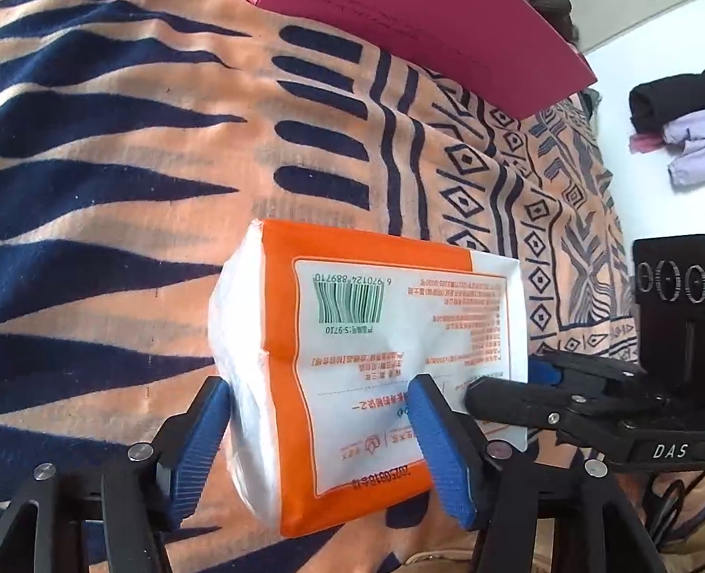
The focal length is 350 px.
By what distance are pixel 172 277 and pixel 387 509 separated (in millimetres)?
158

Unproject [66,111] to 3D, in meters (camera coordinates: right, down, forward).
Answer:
(-0.126, -0.081, 0.105)

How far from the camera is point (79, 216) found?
107 millimetres

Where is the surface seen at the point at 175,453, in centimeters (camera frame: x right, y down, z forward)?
(-4.1, 4.0, 6.9)

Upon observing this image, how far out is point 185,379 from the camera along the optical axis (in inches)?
4.86

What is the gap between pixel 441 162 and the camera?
22.4 centimetres

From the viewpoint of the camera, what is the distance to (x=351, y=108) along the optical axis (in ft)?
0.61

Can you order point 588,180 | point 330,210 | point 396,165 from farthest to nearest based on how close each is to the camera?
point 588,180
point 396,165
point 330,210

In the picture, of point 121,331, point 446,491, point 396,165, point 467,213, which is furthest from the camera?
point 467,213

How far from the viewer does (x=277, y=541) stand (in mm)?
127

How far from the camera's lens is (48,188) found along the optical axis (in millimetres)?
100

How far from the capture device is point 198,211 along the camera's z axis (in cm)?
13.8

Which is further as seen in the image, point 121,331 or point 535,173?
point 535,173

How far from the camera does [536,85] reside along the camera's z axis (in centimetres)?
25.9

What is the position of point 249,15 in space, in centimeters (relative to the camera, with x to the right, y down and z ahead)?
(-5.9, -16.9, 16.4)

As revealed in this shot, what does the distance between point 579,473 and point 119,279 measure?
16.3cm

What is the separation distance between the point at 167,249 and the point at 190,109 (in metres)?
0.07

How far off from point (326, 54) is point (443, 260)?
157mm

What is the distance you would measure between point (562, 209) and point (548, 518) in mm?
314

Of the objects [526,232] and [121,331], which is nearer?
[121,331]

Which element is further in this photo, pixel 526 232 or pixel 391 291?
pixel 526 232

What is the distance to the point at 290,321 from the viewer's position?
93 mm

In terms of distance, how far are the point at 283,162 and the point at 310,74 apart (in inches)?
2.71
